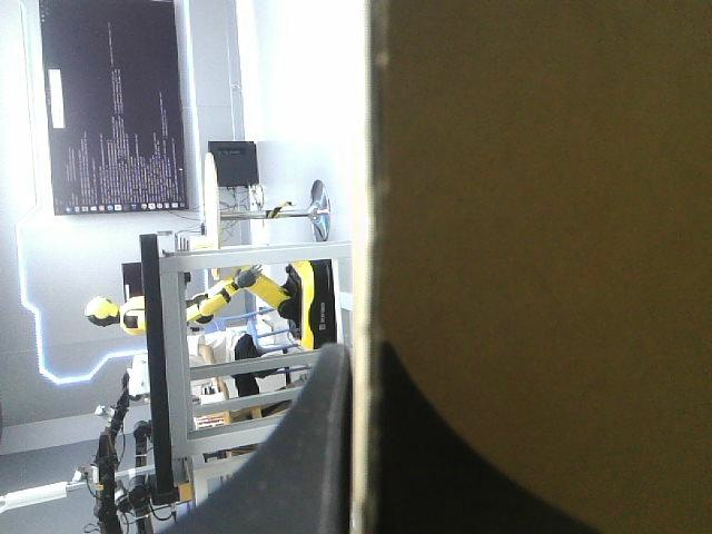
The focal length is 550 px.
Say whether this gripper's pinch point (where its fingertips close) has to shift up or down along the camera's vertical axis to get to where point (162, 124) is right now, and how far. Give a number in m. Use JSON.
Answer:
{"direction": "up", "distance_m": 1.093}

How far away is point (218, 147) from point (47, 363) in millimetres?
2563

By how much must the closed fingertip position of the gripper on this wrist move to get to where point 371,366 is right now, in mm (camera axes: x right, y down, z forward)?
(2, -8, -18)

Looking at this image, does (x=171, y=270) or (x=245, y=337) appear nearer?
(x=171, y=270)

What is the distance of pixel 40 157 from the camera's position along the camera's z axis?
4915mm

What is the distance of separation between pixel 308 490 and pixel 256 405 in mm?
2214

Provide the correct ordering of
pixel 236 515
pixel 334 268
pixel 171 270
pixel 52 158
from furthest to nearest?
1. pixel 52 158
2. pixel 334 268
3. pixel 171 270
4. pixel 236 515

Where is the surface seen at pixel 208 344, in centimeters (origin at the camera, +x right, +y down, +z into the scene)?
(-90.7, 66.7, 350.1)

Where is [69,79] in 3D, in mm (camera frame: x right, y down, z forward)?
(-2467, -1403, 4866)

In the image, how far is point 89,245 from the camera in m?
5.084

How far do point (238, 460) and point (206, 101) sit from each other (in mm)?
4084

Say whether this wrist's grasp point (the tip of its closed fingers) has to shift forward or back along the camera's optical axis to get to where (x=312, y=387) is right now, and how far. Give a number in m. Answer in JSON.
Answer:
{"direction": "back", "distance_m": 0.024}

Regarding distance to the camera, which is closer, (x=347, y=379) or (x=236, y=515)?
(x=236, y=515)

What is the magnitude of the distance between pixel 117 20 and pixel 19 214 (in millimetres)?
1923

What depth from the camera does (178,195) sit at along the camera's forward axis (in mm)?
5179

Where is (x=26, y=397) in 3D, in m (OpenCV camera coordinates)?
(-3.010, 1.467, 5.147)

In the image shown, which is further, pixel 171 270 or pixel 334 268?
pixel 334 268

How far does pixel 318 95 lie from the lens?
343.1 centimetres

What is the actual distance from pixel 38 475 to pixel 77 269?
1800 mm

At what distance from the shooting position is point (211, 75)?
511.2cm

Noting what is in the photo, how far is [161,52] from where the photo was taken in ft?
16.403

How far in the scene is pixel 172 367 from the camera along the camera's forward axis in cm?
155.5

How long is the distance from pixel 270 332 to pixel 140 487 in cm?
195.4

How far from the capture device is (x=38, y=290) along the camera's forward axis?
5038 mm

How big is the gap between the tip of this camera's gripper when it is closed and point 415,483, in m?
0.052

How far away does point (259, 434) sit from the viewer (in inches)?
61.56

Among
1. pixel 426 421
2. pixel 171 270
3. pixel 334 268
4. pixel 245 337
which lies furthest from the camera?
pixel 245 337
